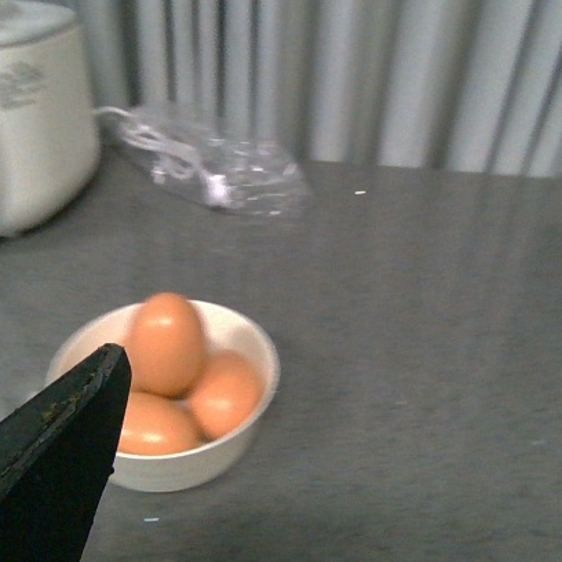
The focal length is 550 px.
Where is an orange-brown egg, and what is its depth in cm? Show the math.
Location: (229, 390)
Edges: (195, 419), (251, 364)
Apparent size = √((251 − 195)² + (419 − 364)²) = 78 px
True size ≈ 4.4 cm
Distance = focal length × true size ÷ apparent size = 550 × 4.4 ÷ 78 = 31.0 cm
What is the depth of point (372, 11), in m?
0.630
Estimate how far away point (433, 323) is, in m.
0.428
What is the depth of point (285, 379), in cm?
36.1
